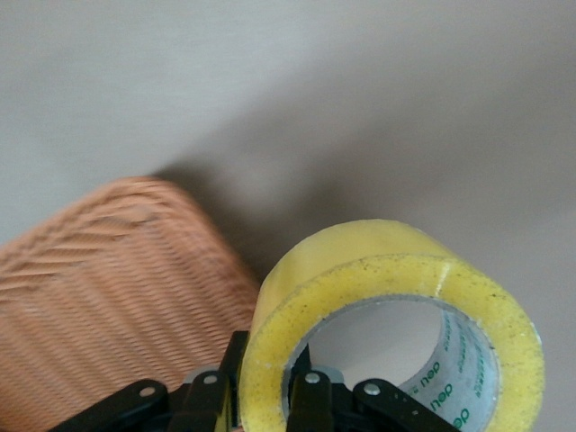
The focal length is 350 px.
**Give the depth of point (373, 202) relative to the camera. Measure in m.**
0.264 m.

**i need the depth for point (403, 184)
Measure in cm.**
26.0 cm.

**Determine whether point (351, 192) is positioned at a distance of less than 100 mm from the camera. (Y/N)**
N.

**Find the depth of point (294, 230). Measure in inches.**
10.5 in.

